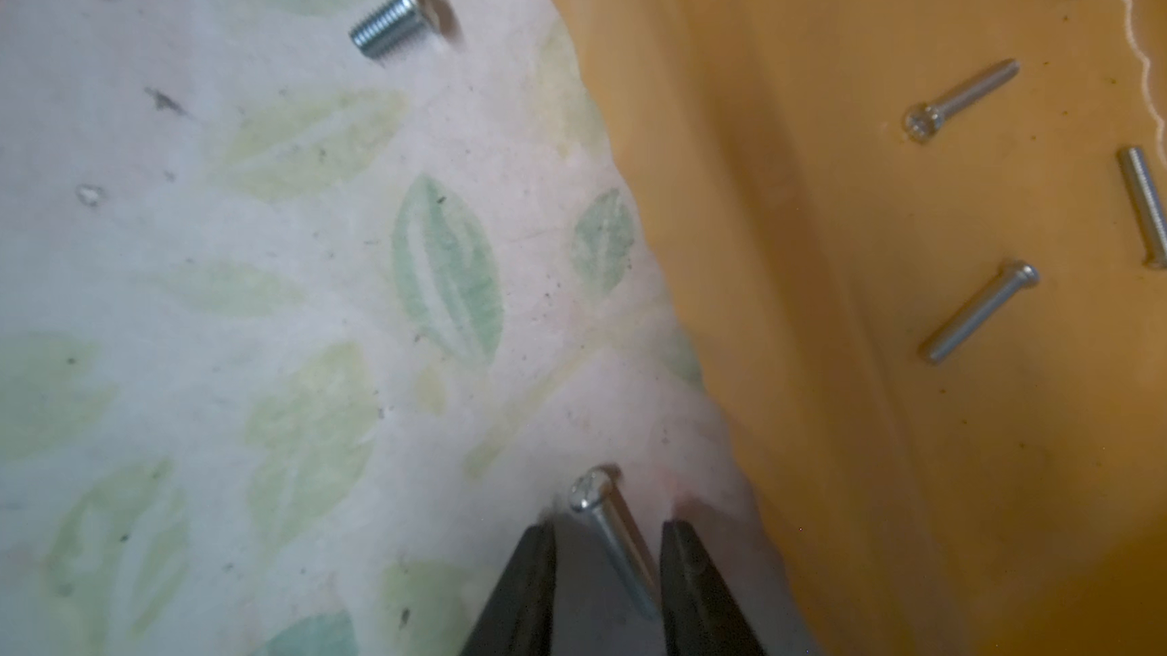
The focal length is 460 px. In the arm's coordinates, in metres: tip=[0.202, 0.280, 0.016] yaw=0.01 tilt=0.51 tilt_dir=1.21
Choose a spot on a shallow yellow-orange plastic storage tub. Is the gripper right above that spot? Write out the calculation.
Shallow yellow-orange plastic storage tub: at (998, 499)
Going straight down, the gripper lands at: (596, 532)
Error right in the image ≈ 0.107 m
Error up in the image ≈ -0.002 m
Image right, in the arm's axes = (cos(yaw), sin(yaw)) = (cos(0.01), sin(0.01)) = (1.000, 0.010)
Image up, in the arm's axes = (-sin(yaw), cos(yaw)) = (-0.010, 1.000)
Move = error right × image right + error up × image up = 0.107 × (1.000, 0.010) + (-0.002) × (-0.010, 1.000) = (0.107, -0.001) m
Goal = tip + move = (0.202, 0.280) + (0.107, -0.001) = (0.309, 0.279) m
Distance to move = √(0.107² + (-0.001)²) = 0.107 m
Lined up (within 0.02 m)? 0.107 ≥ 0.02, so no
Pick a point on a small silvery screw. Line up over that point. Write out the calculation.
Small silvery screw: at (408, 15)
Going straight down, the gripper lands at: (596, 532)
Error right in the image ≈ -0.039 m
Error up in the image ≈ 0.098 m
Image right, in the arm's axes = (cos(yaw), sin(yaw)) = (cos(0.01), sin(0.01)) = (1.000, 0.010)
Image up, in the arm's axes = (-sin(yaw), cos(yaw)) = (-0.010, 1.000)
Move = error right × image right + error up × image up = -0.039 × (1.000, 0.010) + 0.098 × (-0.010, 1.000) = (-0.040, 0.098) m
Goal = tip + move = (0.202, 0.280) + (-0.040, 0.098) = (0.162, 0.378) m
Distance to move = √((-0.040)² + 0.098²) = 0.106 m
Lined up to begin with (within 0.02 m)? 0.106 ≥ 0.02, so no
